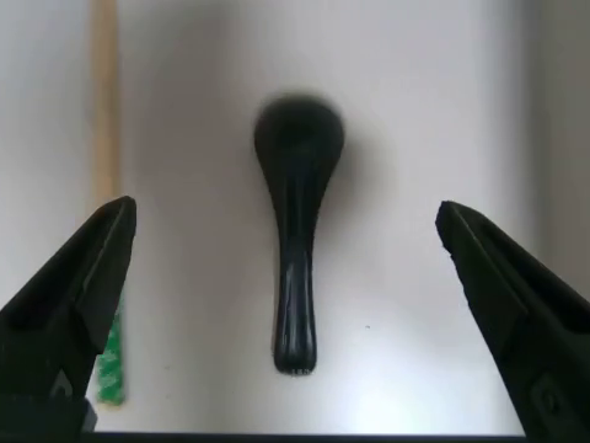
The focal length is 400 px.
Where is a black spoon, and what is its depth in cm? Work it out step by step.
Pixel: (294, 257)
Opposite edges: (298, 96), (298, 374)
Span in pixels = 374 − 96 = 278 px
Physical span ≈ 15.0 cm
Depth = focal length × physical span / span in pixels = 400 × 15.0 / 278 = 21.6 cm
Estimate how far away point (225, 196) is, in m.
0.224
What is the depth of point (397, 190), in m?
0.226
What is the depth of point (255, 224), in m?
0.223
